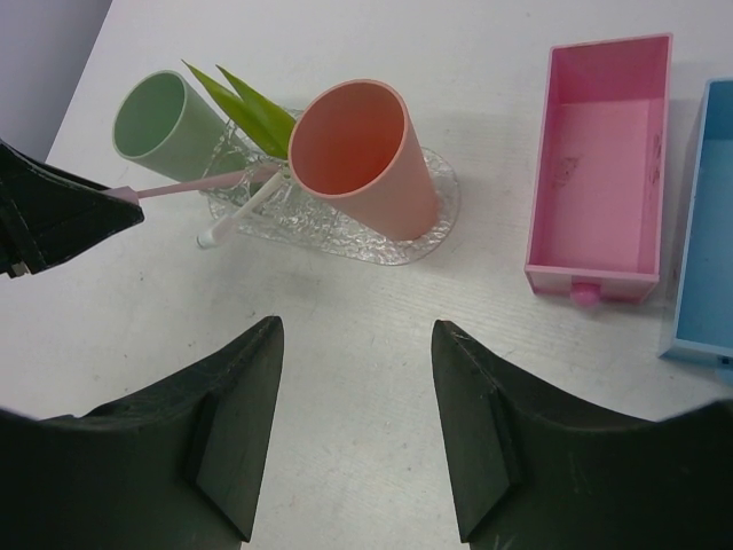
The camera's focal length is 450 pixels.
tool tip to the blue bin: 0.294 m
